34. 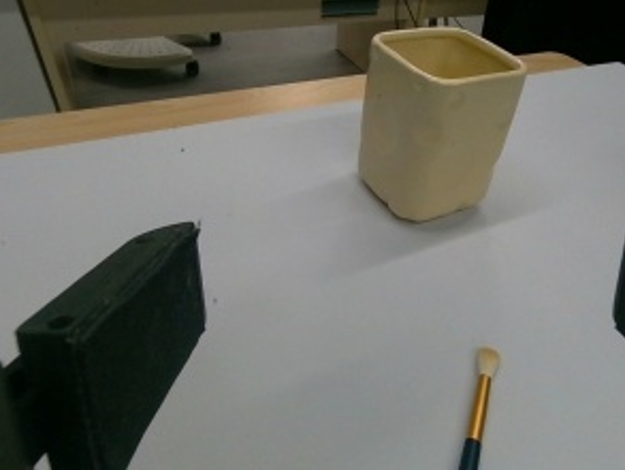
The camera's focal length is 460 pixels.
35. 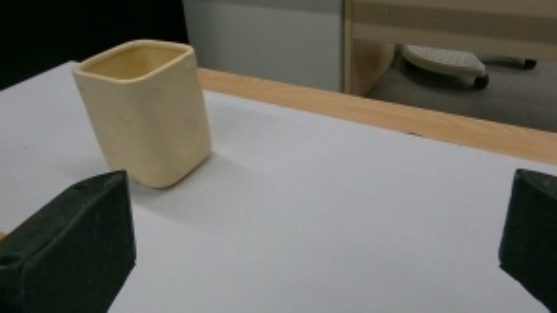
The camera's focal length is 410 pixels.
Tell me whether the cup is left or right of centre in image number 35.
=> left
